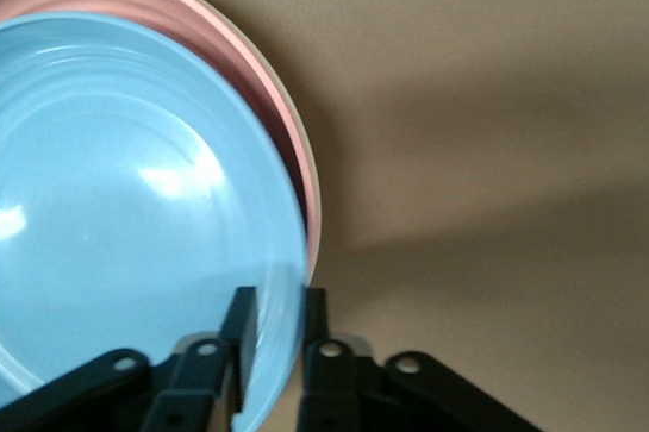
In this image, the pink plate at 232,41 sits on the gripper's left.
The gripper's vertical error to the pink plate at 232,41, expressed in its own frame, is 9.7 cm up.
